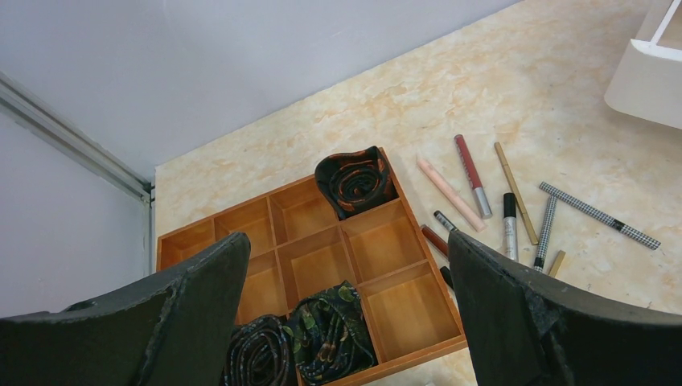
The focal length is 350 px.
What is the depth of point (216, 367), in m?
0.113
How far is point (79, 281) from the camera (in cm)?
46.6
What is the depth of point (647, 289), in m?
0.350
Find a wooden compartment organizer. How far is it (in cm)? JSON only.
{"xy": [316, 251], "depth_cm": 46.5}
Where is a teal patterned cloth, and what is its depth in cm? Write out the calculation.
Pixel: (325, 327)
Endpoints: (291, 347), (364, 322)
Apparent size = sqrt((364 - 291)^2 + (347 - 322)^2) = 77 px
Physical size: about 7.8 cm
Depth = focal length * physical size / apparent size = 350 * 7.8 / 77 = 35.5 cm
